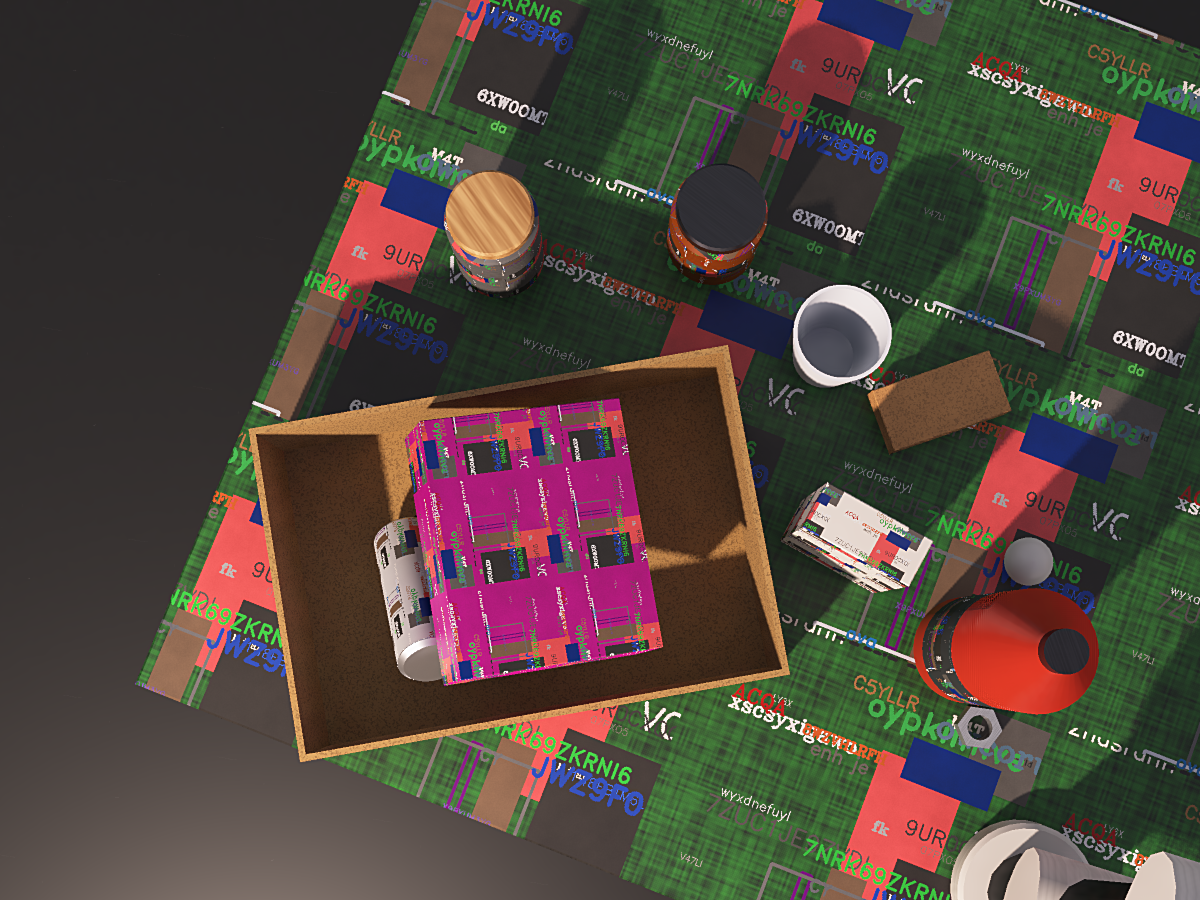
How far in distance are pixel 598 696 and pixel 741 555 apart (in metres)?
0.168

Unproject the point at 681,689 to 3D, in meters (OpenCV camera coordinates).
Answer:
(0.062, 0.183, 1.304)

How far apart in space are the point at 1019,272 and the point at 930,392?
13.9 centimetres

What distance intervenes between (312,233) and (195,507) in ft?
1.251

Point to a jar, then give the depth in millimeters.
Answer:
(495, 233), 1311 millimeters

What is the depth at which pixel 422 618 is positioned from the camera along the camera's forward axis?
4.311 ft

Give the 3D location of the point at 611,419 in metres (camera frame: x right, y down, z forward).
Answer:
(0.009, -0.023, 1.308)

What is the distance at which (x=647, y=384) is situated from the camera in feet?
4.702

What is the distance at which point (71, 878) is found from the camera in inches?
82.75

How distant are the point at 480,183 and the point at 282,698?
0.461m

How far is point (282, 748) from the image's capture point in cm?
212.0

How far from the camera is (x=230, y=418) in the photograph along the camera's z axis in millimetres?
2167

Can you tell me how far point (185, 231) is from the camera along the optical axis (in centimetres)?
219.4

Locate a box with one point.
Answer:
[531, 539]

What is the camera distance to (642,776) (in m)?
1.415

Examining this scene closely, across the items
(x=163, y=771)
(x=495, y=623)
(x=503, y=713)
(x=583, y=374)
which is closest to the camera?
(x=495, y=623)

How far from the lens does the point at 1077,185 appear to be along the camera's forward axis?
147.2 cm

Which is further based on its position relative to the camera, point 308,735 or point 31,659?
point 31,659

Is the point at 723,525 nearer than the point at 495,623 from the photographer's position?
No
